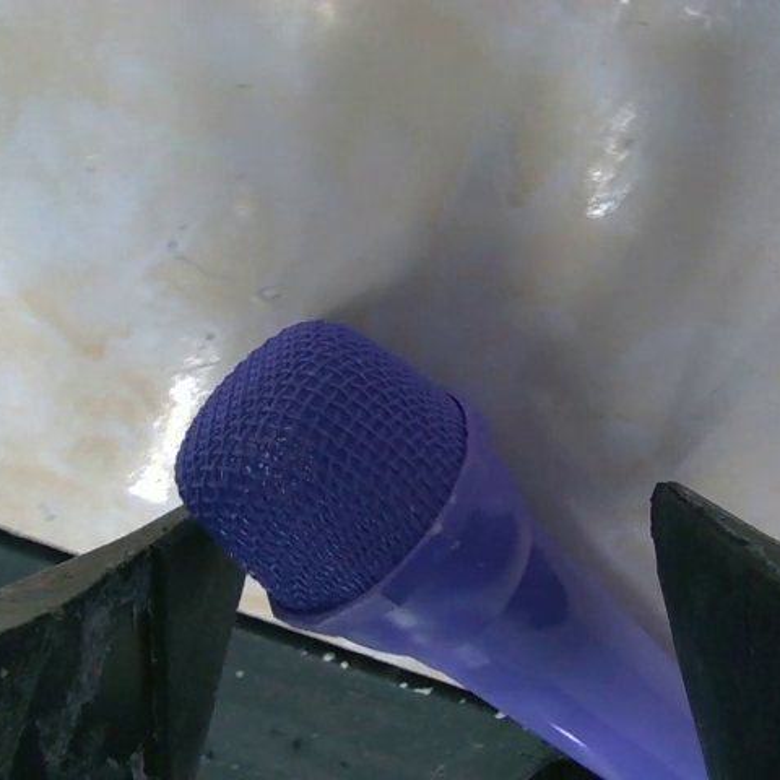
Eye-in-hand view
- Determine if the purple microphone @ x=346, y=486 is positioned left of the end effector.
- Yes
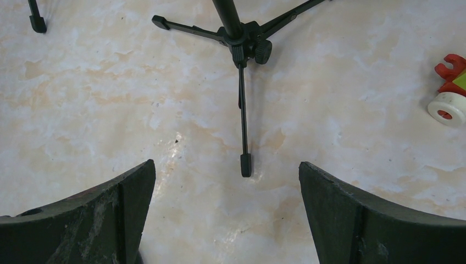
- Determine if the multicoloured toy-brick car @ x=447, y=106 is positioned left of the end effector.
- No
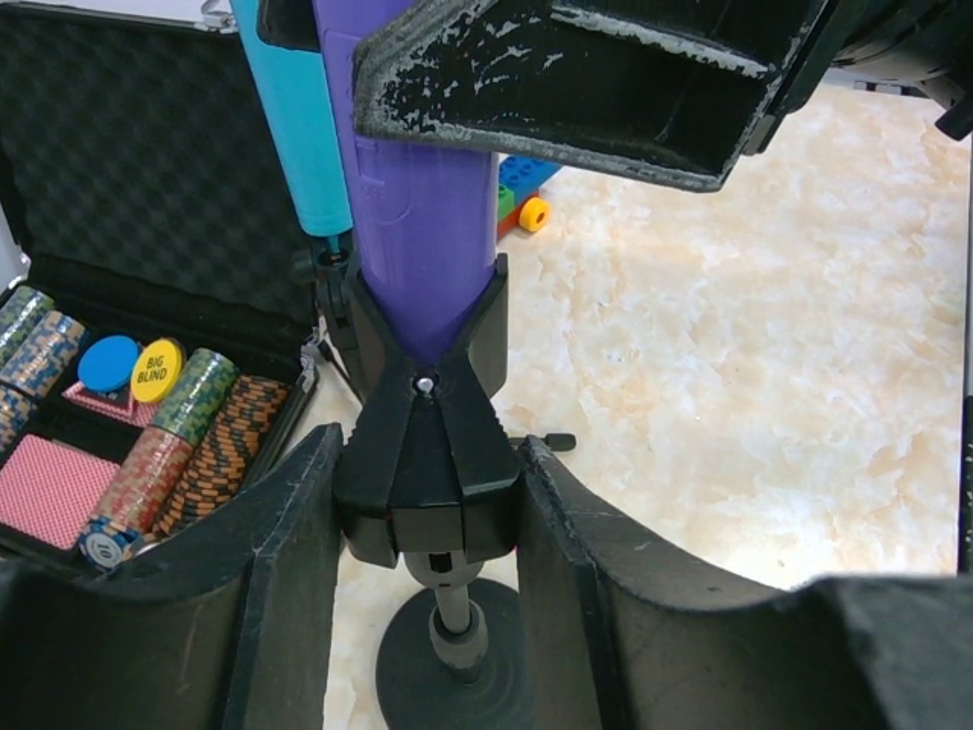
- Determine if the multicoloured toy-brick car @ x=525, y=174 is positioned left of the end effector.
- No
